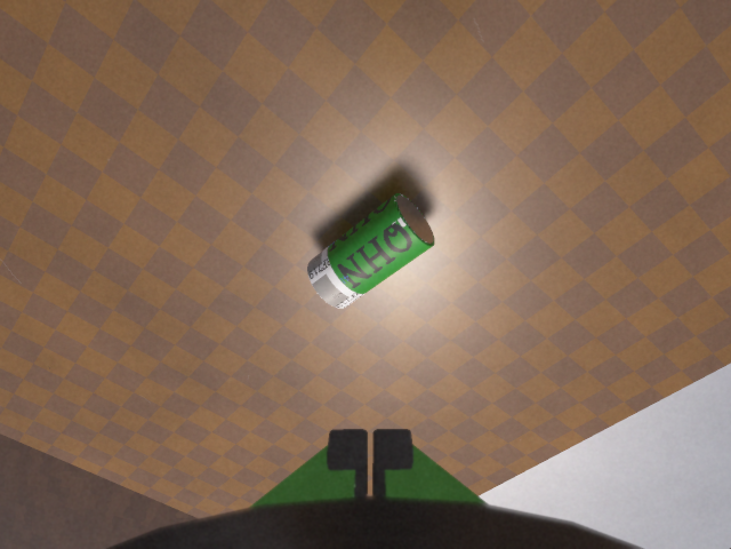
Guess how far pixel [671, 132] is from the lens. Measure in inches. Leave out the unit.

7

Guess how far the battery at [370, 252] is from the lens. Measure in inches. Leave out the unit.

7

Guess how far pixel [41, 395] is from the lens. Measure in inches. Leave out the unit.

11

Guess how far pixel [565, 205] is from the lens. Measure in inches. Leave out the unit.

8

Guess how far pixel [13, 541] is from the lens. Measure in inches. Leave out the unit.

83

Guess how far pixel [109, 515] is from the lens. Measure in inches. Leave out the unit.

76

